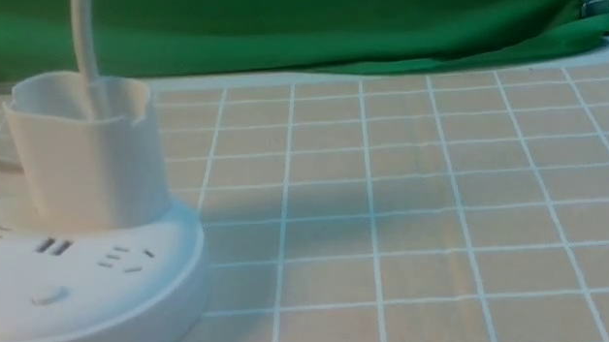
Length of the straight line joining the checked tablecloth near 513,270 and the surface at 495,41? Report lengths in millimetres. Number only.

267

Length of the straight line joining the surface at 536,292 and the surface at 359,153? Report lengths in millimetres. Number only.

164

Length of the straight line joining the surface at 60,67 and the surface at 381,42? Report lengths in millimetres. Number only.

230

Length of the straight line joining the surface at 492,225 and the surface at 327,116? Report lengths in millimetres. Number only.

163

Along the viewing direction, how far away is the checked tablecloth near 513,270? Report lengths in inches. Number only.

16

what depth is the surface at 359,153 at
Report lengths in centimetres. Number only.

53

